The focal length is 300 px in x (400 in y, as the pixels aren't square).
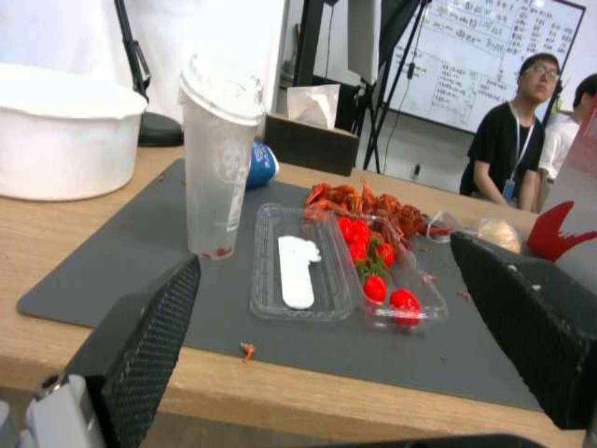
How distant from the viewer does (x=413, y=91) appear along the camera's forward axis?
8.060 ft

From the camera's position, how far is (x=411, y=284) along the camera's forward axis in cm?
37.9

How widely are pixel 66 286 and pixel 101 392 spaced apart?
0.264m

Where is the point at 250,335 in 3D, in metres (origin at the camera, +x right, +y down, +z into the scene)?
(-0.043, 0.074, 0.275)

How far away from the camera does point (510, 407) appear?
10.88 inches

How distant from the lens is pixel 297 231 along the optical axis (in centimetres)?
44.1

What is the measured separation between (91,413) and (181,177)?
48.8 centimetres

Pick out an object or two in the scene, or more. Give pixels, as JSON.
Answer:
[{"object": "clear white-lidded cup", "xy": [221, 180]}]

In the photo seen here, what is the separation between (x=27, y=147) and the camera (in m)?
0.337

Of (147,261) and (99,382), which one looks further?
(147,261)

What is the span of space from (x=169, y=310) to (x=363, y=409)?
0.196m

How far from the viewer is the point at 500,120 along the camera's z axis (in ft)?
6.101

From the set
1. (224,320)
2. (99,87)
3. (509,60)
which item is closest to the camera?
(224,320)

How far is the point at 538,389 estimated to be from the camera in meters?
0.079

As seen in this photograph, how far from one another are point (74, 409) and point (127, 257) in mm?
296

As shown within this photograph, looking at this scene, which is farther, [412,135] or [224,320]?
[412,135]

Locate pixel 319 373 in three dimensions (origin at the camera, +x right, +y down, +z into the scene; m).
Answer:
(0.019, 0.095, 0.259)

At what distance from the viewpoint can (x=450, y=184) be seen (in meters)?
2.912
